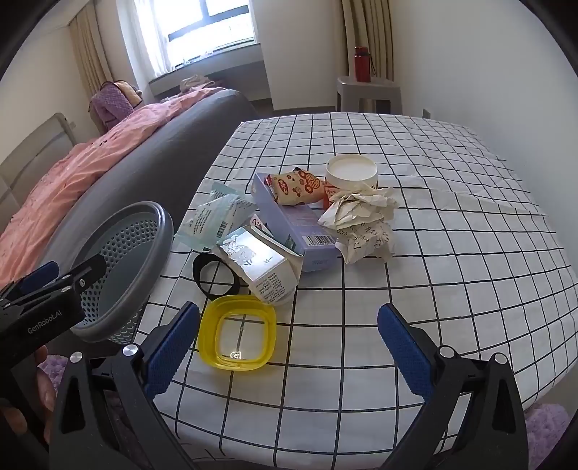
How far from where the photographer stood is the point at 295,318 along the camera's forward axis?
19.7 centimetres

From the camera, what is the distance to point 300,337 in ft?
0.605

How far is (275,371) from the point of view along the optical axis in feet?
0.544

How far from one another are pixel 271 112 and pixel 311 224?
2023 millimetres

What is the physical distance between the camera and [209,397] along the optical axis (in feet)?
0.500

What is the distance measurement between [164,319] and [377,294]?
0.734 ft

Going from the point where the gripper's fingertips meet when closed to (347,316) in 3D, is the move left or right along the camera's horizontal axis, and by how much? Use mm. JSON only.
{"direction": "right", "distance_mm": 52}

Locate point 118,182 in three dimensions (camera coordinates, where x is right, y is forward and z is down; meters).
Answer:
(-0.449, 0.440, -0.156)

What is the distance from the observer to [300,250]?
196 millimetres

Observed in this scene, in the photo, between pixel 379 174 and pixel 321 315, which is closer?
pixel 321 315

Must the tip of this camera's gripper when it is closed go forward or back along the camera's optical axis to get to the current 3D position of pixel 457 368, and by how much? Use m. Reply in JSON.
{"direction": "back", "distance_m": 0.079}

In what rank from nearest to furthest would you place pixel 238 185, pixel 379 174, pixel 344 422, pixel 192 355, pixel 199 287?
pixel 344 422 → pixel 192 355 → pixel 199 287 → pixel 379 174 → pixel 238 185

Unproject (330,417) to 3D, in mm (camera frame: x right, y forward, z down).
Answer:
(32, 132, 137)

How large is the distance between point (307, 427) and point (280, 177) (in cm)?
23.7

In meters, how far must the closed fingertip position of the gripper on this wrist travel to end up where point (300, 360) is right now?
0.076

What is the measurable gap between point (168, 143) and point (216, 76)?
197.4 cm

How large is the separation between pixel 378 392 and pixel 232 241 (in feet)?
0.652

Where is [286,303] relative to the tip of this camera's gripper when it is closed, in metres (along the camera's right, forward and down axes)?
(-0.004, 0.080, 0.023)

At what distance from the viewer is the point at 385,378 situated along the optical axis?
14.6 cm

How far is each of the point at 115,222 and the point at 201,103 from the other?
2.459ft

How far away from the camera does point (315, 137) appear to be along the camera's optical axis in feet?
1.438

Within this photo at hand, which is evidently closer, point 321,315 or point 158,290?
point 321,315

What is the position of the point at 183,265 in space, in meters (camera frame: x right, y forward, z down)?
(-0.132, 0.253, 0.029)

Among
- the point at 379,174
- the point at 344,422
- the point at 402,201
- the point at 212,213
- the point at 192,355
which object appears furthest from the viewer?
the point at 379,174

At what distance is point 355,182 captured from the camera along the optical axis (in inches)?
7.47

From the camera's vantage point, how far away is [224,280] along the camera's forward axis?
0.775ft

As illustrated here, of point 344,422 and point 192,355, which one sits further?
point 192,355
